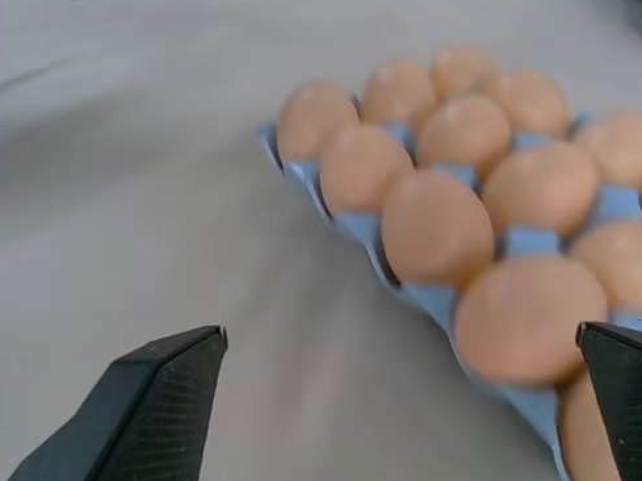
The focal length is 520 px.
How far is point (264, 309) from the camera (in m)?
0.203
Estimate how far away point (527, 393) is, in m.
0.143
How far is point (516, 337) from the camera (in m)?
0.140
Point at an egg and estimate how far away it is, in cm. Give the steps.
Pixel: (541, 188)
Opposite edges: (485, 184), (596, 191)
Size in the image = sqrt((596 - 485)**2 + (191 - 184)**2) = 111 px
True size ~ 4.0 cm
Depth = focal length * true size / size in the image = 520 * 4.0 / 111 = 18.7 cm
